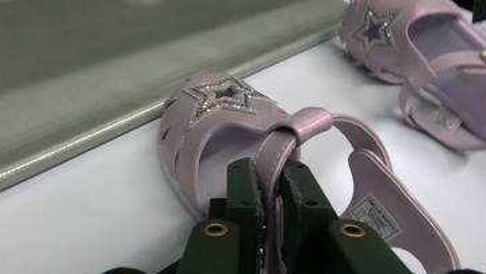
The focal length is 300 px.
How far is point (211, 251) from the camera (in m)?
0.063
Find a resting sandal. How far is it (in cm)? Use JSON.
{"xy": [409, 37], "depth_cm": 23.8}
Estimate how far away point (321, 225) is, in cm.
7.3
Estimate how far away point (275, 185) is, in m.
0.091
